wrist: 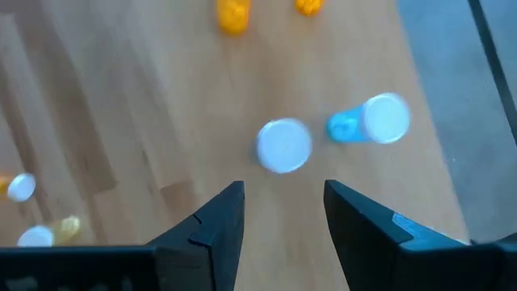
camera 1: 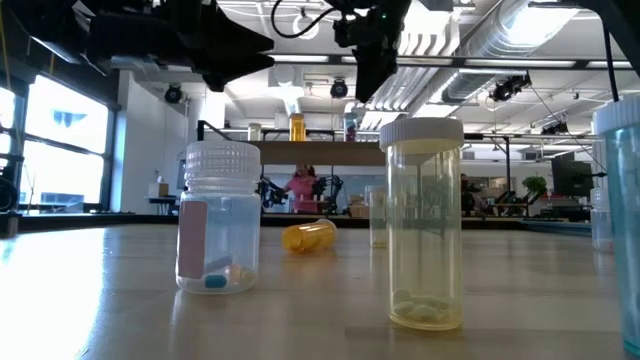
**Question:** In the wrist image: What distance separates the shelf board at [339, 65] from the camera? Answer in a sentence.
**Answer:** The estimated depth of the shelf board at [339, 65] from the camera is 20.2 cm.

